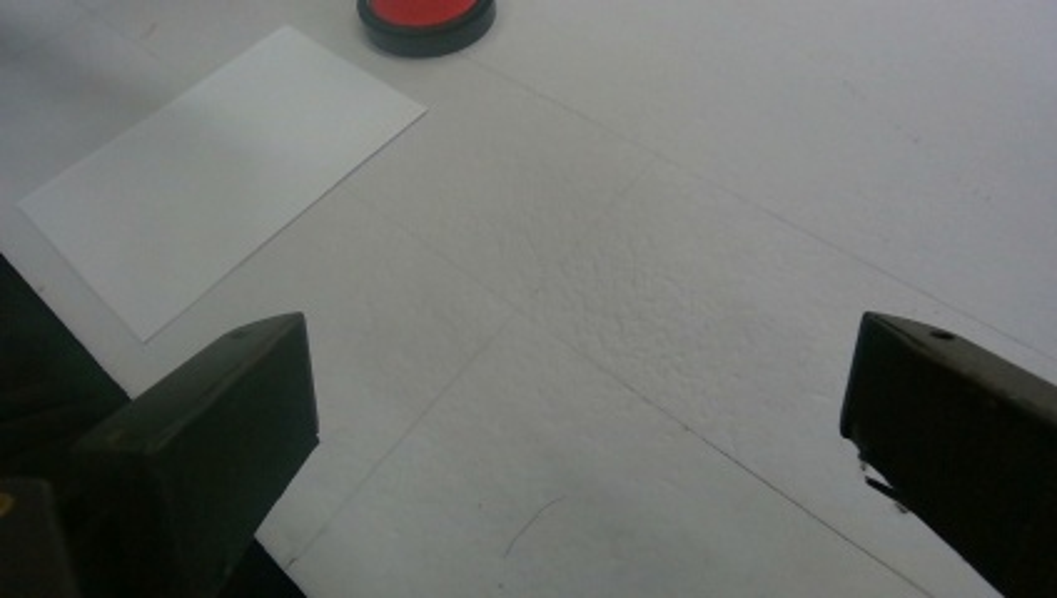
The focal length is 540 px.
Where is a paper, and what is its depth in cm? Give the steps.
Pixel: (155, 215)
Opposite edges: (80, 274), (339, 60)
Span in the image = sqrt((339 - 80)**2 + (274 - 60)**2) = 336 px
Actual span ~ 14.6 cm
Distance from the camera = focal length * actual span / span in the image = 540 * 14.6 / 336 = 23.5 cm
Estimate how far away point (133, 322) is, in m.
0.199
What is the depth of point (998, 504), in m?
0.063
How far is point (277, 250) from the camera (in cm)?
21.2
